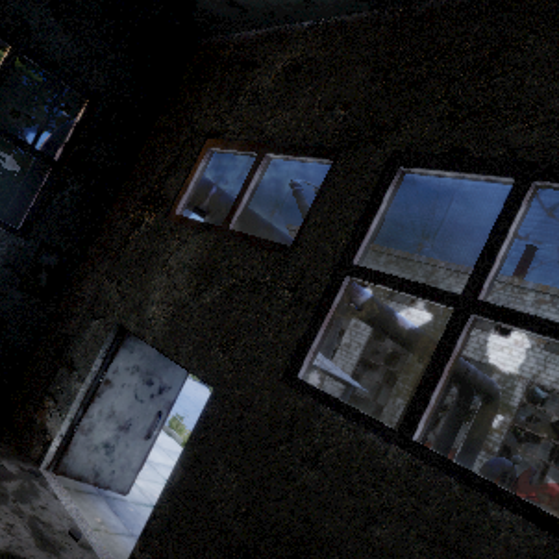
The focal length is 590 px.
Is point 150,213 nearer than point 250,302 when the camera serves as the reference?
No

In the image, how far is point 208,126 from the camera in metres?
8.44

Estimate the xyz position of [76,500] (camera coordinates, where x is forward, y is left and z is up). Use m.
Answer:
(7.62, 2.69, -2.91)

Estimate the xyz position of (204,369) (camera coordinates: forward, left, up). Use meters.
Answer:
(6.40, 0.84, -0.97)

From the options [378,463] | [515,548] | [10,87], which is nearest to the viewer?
[515,548]

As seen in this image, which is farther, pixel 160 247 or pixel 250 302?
pixel 160 247

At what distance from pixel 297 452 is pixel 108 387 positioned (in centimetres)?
376

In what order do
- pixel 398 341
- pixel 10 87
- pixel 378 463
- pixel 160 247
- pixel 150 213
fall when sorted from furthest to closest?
pixel 398 341 > pixel 10 87 > pixel 150 213 > pixel 160 247 > pixel 378 463

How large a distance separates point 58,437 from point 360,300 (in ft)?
30.2

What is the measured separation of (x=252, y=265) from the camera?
6581 mm

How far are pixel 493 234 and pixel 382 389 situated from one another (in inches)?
1965

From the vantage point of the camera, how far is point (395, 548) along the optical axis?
4351mm

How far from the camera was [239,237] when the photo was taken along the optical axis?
7.00m

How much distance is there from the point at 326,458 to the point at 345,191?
8.67 feet

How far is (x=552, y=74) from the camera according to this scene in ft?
16.8

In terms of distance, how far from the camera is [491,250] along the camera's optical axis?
4.87 metres

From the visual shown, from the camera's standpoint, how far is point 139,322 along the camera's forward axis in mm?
7556

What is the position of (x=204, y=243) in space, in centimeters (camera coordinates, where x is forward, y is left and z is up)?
(734, 97, 45)

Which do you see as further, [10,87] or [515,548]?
[10,87]

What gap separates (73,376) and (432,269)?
28096mm

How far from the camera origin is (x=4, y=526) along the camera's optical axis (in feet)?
19.1

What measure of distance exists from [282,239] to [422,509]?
920cm

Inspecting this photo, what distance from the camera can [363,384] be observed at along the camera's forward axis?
51.7 m
